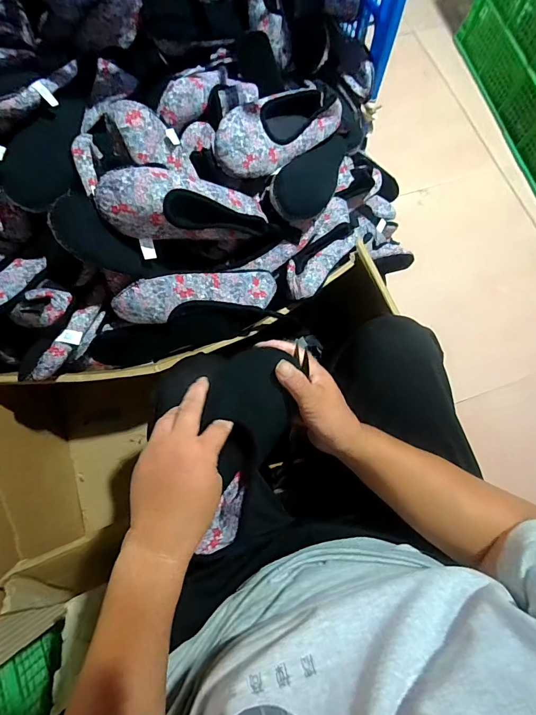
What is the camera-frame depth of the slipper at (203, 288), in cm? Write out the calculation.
Edge pixels: (111, 307), (276, 283)
Actual span across the line of sight ≈ 26.4 cm
Span in pixels = √((276 - 111)² + (307 - 283)²) = 167 px
Focal length ≈ 370 px
Distance = focal length · actual span / span in pixels = 370 · 26.4 / 167 = 58.5 cm
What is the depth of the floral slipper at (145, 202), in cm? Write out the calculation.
Edge pixels: (94, 201), (261, 206)
Actual span across the line of sight ≈ 25.0 cm
Span in pixels = √((261 - 94)² + (206 - 201)²) = 167 px
Distance = focal length · actual span / span in pixels = 370 · 25.0 / 167 = 55.4 cm
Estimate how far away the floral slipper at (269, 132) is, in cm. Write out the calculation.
Edge pixels: (213, 155), (342, 111)
Actual span across the line of sight ≈ 22.7 cm
Span in pixels = √((342 - 213)² + (155 - 111)²) = 136 px
Distance = focal length · actual span / span in pixels = 370 · 22.7 / 136 = 61.8 cm
